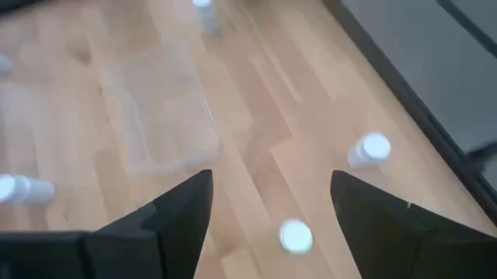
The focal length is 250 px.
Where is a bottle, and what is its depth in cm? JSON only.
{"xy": [295, 237], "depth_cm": 37.1}
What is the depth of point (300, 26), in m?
0.507
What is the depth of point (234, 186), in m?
0.413
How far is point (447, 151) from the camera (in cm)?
40.1
